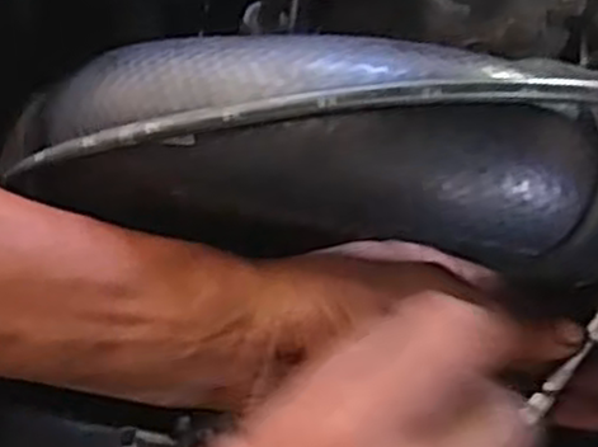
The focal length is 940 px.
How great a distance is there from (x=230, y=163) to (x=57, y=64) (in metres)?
0.12

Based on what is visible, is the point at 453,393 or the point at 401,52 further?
the point at 401,52

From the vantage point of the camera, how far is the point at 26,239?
1.027ft

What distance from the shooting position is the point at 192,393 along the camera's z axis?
13.52 inches

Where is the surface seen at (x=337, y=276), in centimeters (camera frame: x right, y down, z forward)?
(1.4, 2.0, 35.2)

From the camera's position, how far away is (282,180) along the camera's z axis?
312mm

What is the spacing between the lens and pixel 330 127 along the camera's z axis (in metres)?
0.29

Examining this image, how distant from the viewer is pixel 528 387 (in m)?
0.40

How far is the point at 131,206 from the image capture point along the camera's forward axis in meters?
0.34

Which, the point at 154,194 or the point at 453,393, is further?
the point at 154,194

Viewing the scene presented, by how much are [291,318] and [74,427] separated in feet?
0.89

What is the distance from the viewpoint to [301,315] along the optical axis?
344mm

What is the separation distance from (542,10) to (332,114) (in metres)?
0.19

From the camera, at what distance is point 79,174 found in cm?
34.1

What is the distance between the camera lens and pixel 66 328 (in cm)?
31.7

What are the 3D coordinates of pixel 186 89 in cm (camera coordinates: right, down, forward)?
(-3.8, -4.4, 31.1)

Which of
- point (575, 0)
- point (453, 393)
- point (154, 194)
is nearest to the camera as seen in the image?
point (453, 393)

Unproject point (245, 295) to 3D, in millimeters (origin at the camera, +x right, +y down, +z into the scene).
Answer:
(-20, 26, 344)

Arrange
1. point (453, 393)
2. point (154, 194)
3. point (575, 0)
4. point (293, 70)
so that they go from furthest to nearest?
point (575, 0) → point (154, 194) → point (293, 70) → point (453, 393)

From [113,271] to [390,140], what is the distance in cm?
10.6

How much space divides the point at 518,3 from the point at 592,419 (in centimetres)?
18.5

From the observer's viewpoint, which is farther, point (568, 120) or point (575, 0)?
point (575, 0)
